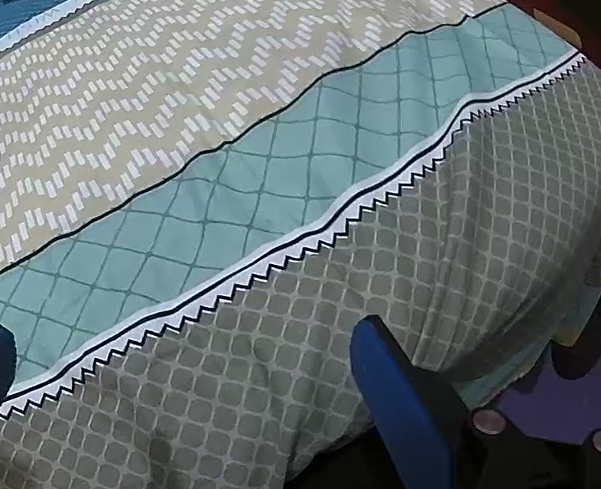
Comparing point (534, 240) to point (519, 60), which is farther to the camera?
point (519, 60)

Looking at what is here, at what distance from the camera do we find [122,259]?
0.245 metres

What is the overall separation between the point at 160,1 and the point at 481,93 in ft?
0.990

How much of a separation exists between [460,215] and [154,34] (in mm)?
289

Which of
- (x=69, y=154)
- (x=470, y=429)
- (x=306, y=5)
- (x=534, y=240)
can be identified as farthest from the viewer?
(x=306, y=5)

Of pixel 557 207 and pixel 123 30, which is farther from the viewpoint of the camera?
pixel 123 30

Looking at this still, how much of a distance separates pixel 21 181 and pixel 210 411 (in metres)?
0.212

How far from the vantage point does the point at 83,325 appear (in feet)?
0.736

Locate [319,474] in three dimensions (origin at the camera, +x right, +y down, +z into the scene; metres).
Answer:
(0.015, 0.114, 0.216)

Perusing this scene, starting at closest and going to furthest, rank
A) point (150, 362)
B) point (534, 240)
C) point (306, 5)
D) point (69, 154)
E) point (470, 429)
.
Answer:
point (470, 429), point (150, 362), point (534, 240), point (69, 154), point (306, 5)

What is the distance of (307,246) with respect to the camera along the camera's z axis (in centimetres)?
24.2

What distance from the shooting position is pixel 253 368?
0.690 feet

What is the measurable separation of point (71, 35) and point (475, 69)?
364 millimetres

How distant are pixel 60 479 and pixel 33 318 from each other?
9.2cm

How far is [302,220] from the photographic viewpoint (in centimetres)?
25.0

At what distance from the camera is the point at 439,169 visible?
25.8 cm

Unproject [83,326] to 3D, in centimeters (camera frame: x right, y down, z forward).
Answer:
(-11.1, 4.5, 22.4)

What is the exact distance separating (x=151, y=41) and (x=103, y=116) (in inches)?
3.53

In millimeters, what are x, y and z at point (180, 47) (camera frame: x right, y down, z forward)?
(-91, -157, 342)

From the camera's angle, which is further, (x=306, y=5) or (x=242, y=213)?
(x=306, y=5)

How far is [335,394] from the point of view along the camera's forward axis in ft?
0.688

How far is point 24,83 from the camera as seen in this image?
351 millimetres

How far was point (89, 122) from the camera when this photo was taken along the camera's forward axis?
0.310m
